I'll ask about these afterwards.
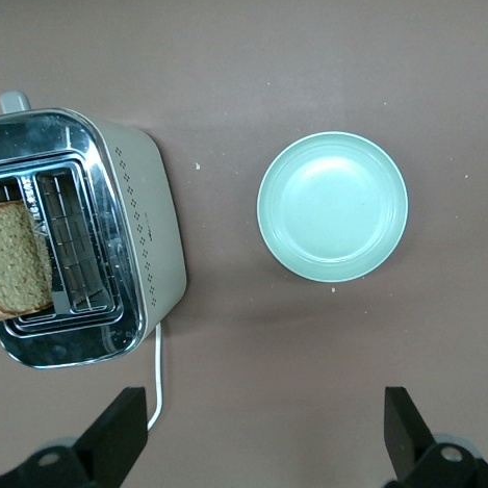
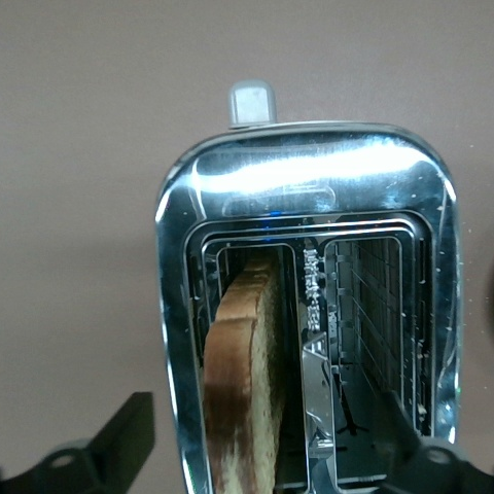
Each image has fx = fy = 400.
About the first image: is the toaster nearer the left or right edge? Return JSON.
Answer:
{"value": "left"}
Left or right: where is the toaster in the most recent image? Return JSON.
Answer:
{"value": "right"}
